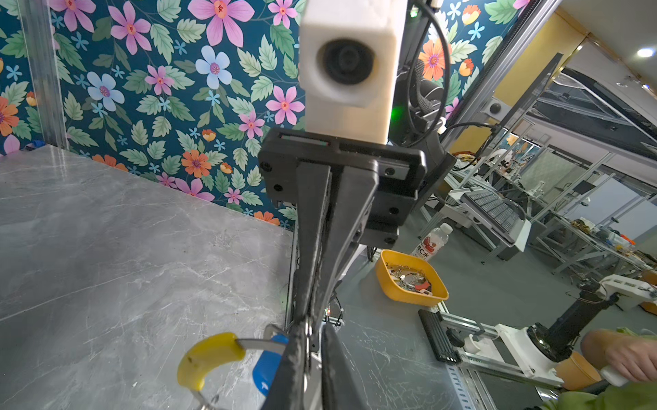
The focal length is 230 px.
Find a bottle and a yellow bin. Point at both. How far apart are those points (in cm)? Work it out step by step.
Bottle: pixel (436, 238), depth ≈ 87.7 cm
Yellow bin: pixel (393, 258), depth ≈ 82.4 cm
Difference in the image plane ≈ 19.4 cm
Depth difference = 87.7 - 82.4 = 5.3 cm
Straight-line distance = √(difference in the image plane² + depth difference²) = √(19.4² + 5.3²) = 20.1 cm
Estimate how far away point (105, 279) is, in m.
0.441
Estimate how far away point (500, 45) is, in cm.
55.8
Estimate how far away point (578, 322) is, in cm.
69.6
